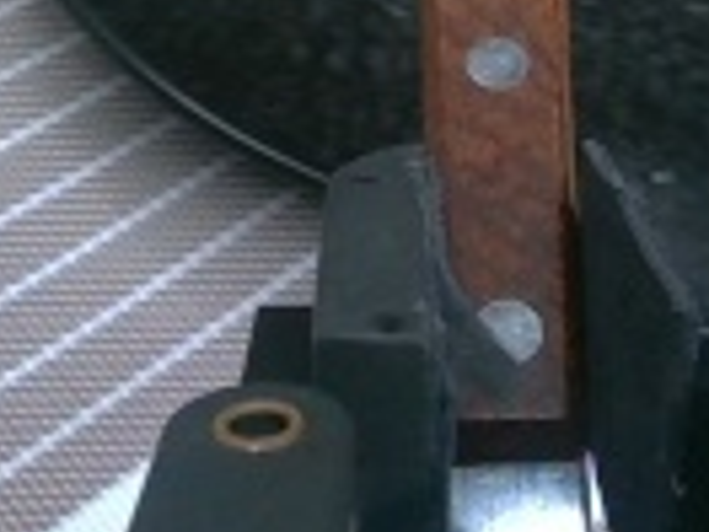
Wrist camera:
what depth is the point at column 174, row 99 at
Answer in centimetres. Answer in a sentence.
The point at column 174, row 99 appears at a camera distance of 19.6 cm.
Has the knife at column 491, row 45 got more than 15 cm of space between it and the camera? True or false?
false
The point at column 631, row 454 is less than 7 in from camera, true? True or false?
true
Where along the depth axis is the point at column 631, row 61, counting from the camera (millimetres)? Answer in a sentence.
The camera is separated from the point at column 631, row 61 by 241 mm.
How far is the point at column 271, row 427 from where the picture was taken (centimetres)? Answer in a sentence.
The depth of the point at column 271, row 427 is 7.4 cm.
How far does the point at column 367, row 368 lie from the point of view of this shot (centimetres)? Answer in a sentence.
From where the picture was taken, the point at column 367, row 368 is about 7.7 cm away.
